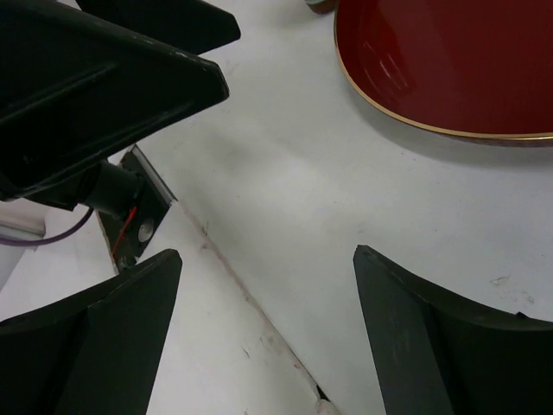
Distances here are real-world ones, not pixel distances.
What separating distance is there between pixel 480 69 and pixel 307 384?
22.8 cm

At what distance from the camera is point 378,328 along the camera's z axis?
0.375 ft

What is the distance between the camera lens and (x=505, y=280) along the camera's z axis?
0.170 m

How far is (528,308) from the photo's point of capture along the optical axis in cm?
16.1

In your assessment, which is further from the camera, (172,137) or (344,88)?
(172,137)

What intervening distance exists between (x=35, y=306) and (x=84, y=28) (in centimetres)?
63.9

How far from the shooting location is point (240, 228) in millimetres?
311

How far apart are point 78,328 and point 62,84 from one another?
0.080 metres

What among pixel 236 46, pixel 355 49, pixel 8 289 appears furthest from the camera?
pixel 8 289

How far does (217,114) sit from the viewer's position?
15.87 inches

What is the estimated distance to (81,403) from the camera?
7.6 cm

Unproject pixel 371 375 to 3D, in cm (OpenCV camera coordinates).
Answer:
(5.5, 9.6, 19.6)

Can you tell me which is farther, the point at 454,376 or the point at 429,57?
the point at 429,57

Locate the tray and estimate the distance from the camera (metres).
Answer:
(449,60), 0.226 metres

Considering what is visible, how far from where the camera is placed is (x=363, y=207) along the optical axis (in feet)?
0.778

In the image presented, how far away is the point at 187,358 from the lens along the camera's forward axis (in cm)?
29.5

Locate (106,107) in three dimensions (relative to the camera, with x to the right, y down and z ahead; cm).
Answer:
(-5.9, -3.5, 11.6)

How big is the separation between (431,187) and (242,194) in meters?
0.173
